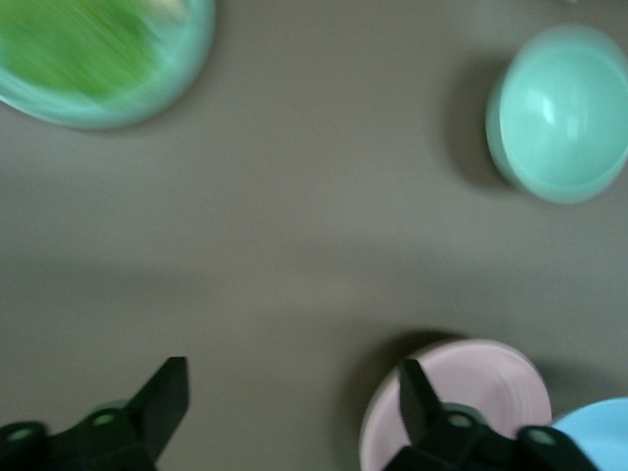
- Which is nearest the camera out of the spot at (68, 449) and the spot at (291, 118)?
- The spot at (68, 449).
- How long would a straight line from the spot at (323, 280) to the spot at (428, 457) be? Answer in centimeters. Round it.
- 26 cm.
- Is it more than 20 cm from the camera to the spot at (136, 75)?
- Yes.
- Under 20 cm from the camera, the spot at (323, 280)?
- No.
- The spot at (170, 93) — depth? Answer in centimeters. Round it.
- 31 cm.
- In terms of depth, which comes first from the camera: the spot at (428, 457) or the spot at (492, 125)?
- The spot at (428, 457).
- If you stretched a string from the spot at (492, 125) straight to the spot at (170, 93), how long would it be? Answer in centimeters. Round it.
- 28 cm.
